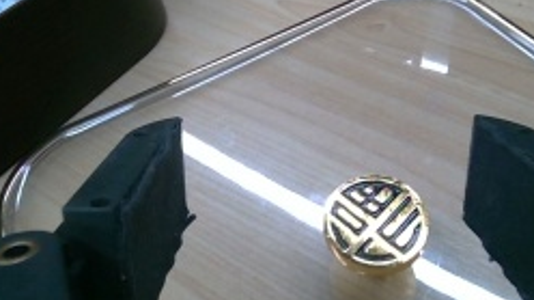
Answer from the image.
The distance from the camera to the gold knob is 149 mm.
Edge to edge, the gold knob spans 31 mm.
